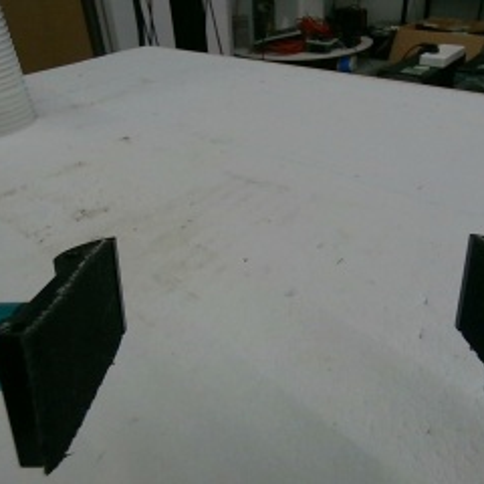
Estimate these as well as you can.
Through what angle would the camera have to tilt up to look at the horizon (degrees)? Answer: 35
